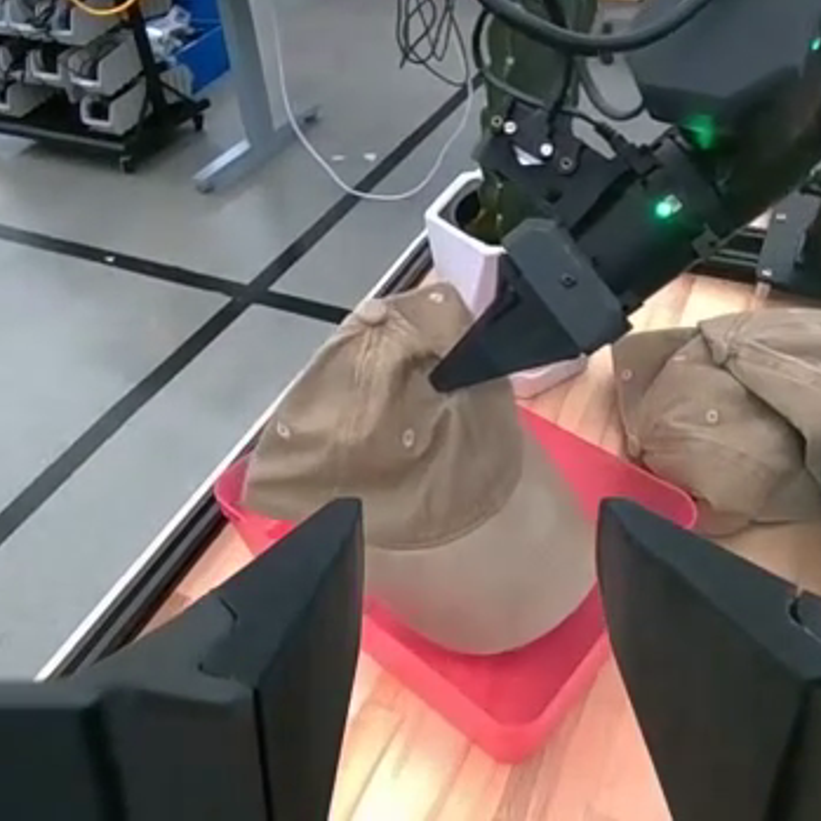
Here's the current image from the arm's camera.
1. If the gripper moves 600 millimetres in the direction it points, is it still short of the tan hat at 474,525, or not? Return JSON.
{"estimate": false}
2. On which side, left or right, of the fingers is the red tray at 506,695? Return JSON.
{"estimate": "right"}
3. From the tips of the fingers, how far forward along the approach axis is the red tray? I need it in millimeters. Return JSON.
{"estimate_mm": 261}
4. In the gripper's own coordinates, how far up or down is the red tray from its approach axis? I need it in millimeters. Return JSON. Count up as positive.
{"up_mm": -253}
